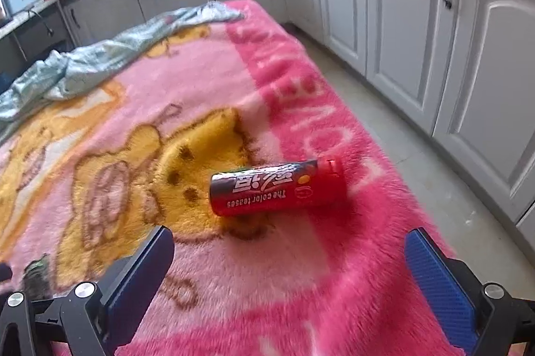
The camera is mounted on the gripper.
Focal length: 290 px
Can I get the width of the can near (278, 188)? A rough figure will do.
approximately 3cm
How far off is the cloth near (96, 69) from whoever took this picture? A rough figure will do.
approximately 41cm
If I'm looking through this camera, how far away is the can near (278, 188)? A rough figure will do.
approximately 18cm
